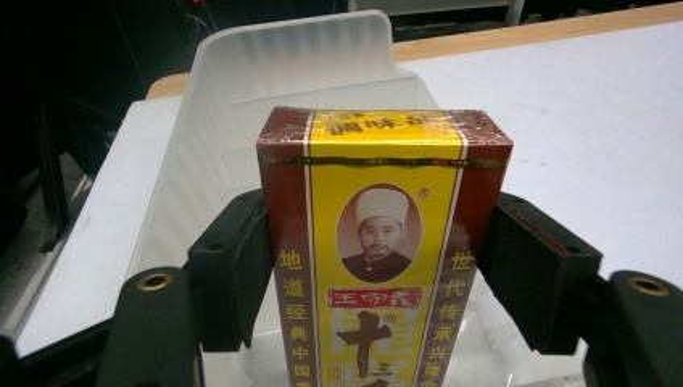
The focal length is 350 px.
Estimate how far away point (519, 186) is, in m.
0.241
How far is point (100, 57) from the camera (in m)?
1.052
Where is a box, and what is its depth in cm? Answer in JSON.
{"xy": [382, 178], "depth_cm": 8.0}
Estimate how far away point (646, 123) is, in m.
0.278
